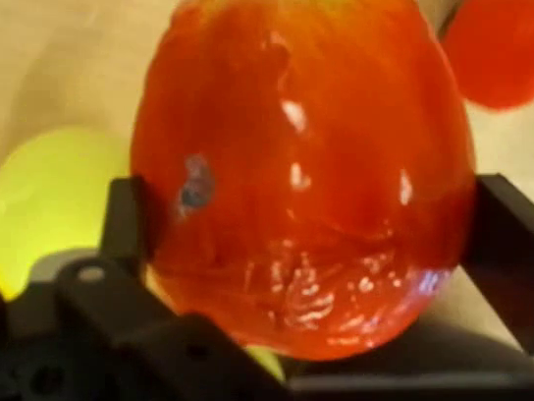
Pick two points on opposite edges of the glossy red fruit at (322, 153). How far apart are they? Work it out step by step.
Real size ≈ 6.5 cm
Edge pixels: (149, 195), (467, 118)
Apparent size = √((467 − 149)² + (195 − 118)²) = 327 px
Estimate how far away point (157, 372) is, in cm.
8.5
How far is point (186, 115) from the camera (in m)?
0.138
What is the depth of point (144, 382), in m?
0.089
